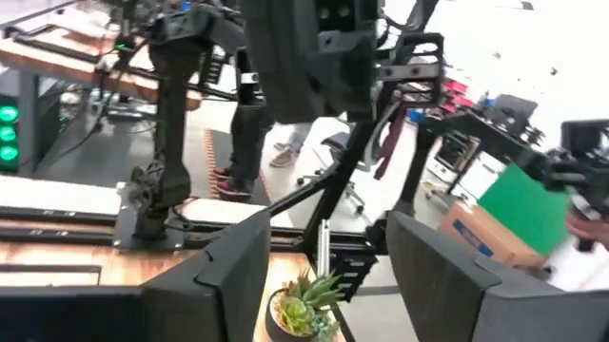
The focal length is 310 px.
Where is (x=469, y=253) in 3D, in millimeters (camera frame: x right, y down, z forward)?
(38, 19, 72)

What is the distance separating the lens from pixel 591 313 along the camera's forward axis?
3.8cm

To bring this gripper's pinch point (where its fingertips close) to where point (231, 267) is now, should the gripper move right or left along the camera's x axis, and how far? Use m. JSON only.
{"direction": "left", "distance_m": 0.026}

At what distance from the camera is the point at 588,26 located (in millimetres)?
3163

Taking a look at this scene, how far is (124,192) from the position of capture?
0.710 meters

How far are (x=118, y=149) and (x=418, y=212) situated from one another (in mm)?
3084

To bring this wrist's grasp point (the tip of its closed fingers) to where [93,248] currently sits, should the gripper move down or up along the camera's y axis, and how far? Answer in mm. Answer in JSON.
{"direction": "down", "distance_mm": 122}

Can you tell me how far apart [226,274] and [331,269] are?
2.739 feet

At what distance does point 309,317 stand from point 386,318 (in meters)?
1.630

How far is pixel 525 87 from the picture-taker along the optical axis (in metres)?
3.662

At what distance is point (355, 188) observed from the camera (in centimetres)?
349.2

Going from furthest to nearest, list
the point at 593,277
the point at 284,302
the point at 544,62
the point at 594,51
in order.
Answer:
the point at 544,62, the point at 594,51, the point at 593,277, the point at 284,302

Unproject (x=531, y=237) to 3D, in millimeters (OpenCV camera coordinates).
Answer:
(2141, 601, 2906)

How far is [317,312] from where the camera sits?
0.544 meters

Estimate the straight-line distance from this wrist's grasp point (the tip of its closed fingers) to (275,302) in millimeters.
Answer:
488

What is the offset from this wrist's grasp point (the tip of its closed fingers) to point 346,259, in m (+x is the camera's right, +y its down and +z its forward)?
(0.102, 0.220, 0.749)

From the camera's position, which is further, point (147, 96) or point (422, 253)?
point (147, 96)

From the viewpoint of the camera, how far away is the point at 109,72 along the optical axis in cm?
144.0

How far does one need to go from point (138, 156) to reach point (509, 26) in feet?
14.425

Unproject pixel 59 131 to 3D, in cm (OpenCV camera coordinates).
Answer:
(-163.3, -28.1, 201.6)

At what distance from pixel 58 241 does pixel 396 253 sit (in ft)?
2.229

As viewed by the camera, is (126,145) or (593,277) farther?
(593,277)

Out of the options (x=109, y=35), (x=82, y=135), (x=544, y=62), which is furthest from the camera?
(x=544, y=62)

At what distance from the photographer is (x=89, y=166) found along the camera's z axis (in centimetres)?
190.5

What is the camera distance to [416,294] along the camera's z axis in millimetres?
83

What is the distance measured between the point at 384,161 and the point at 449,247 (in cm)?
303.3
